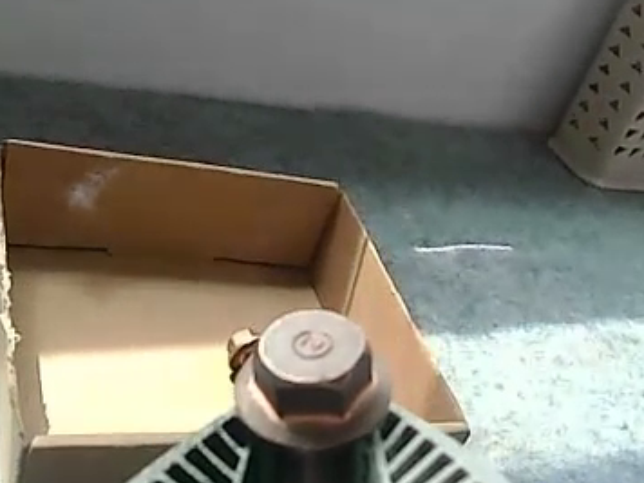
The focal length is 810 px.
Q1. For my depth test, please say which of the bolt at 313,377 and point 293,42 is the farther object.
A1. Point 293,42

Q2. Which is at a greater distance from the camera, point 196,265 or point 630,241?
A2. Point 630,241

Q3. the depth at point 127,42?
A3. 19.5 inches

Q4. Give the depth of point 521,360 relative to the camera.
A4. 16.8 inches

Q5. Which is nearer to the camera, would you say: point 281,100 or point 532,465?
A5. Point 532,465

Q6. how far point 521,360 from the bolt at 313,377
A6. 13.6 inches

